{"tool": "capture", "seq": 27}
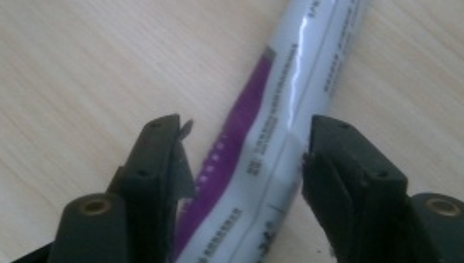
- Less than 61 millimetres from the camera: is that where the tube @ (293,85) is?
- Nope.
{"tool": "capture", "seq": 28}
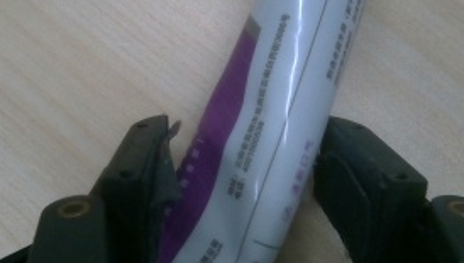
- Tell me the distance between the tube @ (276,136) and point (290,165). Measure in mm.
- 8 millimetres.
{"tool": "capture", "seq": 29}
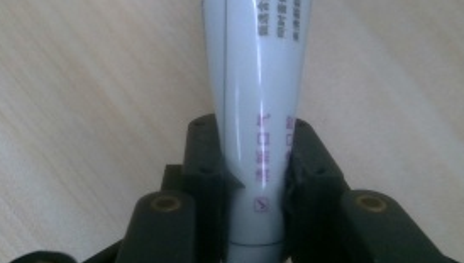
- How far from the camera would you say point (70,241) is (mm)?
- 143 millimetres.
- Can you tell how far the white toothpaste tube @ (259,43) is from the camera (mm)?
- 78 millimetres.
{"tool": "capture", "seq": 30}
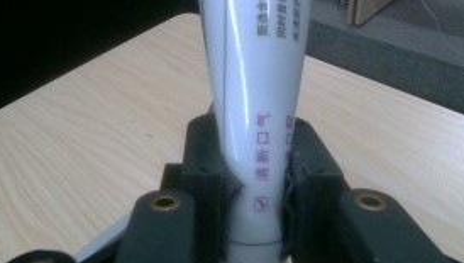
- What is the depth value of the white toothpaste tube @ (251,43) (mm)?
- 82 millimetres.
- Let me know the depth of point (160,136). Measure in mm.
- 361 millimetres.
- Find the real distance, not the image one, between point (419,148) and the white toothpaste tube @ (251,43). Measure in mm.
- 291 millimetres.
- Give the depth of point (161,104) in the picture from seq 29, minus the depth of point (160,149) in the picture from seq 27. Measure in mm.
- 60 millimetres.
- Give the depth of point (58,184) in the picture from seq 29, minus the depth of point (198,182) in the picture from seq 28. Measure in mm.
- 58 millimetres.
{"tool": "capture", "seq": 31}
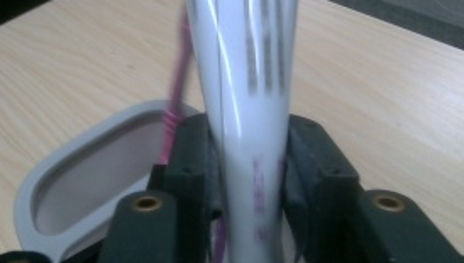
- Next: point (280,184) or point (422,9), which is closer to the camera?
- Point (280,184).
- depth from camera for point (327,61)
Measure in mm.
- 332 millimetres.
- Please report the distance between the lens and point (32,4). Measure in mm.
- 493 millimetres.
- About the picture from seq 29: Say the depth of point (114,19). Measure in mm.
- 142 millimetres.
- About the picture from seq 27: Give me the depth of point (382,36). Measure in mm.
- 162 millimetres.
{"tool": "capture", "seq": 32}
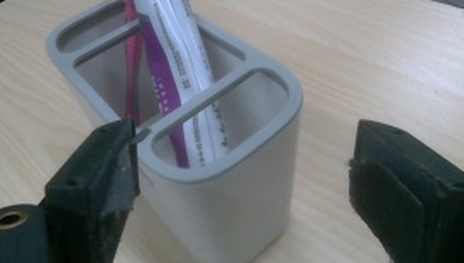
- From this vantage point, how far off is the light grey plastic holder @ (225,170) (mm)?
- 142 millimetres.
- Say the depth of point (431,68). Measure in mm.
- 325 millimetres.
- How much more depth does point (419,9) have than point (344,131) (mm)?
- 92 millimetres.
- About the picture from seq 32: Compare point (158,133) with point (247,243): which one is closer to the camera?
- Point (158,133).
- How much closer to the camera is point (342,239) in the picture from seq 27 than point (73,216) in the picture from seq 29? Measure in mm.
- 63 millimetres.
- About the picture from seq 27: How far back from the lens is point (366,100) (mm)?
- 155 millimetres.
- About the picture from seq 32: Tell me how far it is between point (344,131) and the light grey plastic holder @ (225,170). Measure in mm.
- 172 millimetres.
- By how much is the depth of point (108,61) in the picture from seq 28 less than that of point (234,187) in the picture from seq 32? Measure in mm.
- 33 millimetres.
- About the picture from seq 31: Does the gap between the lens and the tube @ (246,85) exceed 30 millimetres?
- Yep.
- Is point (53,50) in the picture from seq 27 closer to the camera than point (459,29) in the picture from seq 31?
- Yep.
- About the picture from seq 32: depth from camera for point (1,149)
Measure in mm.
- 303 millimetres.
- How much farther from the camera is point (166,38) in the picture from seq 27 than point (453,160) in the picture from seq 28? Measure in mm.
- 36 millimetres.
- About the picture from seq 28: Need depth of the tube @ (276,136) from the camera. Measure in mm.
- 95 millimetres.
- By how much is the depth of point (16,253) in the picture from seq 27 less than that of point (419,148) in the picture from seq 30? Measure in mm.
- 193 millimetres.
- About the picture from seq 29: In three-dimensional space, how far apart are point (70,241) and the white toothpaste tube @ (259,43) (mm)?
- 114 millimetres.
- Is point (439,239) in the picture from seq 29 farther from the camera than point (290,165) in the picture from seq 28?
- Yep.
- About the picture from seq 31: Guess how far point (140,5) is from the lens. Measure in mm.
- 407 millimetres.
